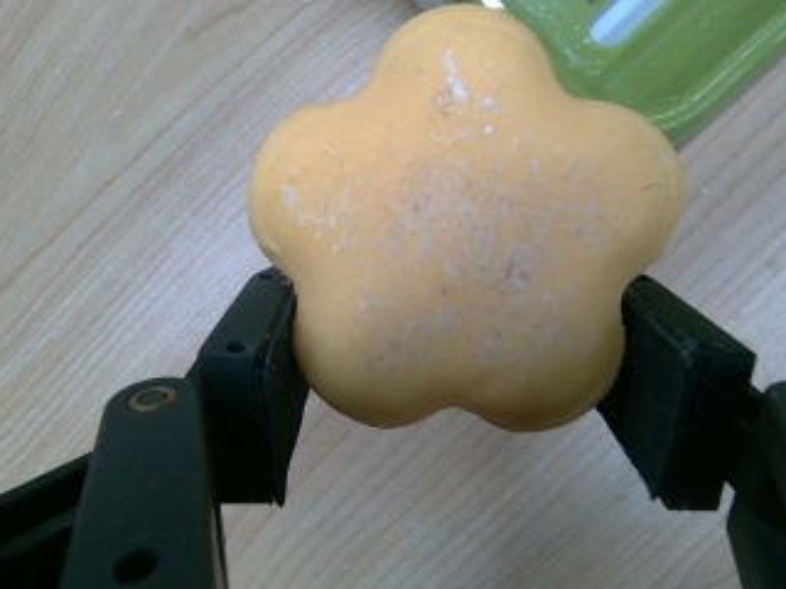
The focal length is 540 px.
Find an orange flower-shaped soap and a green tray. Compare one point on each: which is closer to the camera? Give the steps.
Orange flower-shaped soap: pixel (467, 202), depth ≈ 7.6 cm
Green tray: pixel (676, 55), depth ≈ 13.7 cm
Depths: 7.6 < 13.7
Answer: orange flower-shaped soap
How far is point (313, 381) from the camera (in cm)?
8.4
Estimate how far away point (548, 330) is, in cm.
7.8
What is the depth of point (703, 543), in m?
0.160
